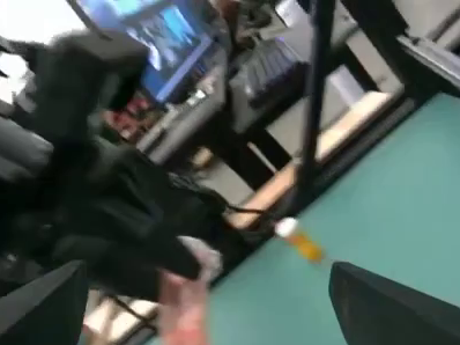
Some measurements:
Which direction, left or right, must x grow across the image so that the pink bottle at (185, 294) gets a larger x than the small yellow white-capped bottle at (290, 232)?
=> Left
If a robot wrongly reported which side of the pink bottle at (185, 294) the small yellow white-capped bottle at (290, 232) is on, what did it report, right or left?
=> Left
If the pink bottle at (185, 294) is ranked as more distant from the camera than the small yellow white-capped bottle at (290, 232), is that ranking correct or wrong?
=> Wrong
